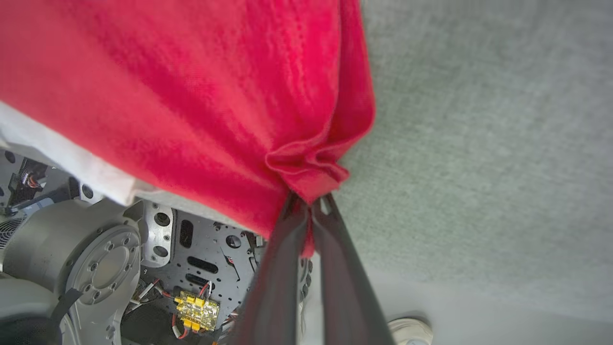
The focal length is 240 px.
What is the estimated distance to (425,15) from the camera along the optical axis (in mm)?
69
